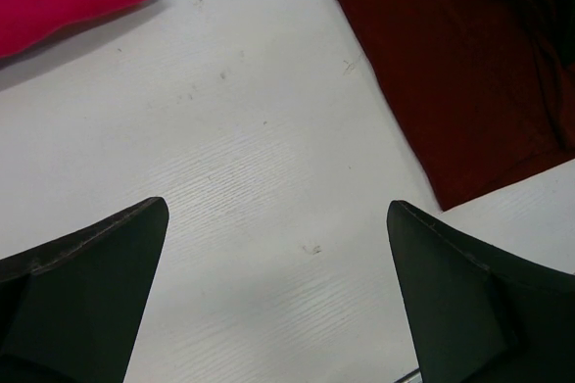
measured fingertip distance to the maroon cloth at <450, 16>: 365mm.
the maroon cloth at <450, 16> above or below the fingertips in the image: Above.
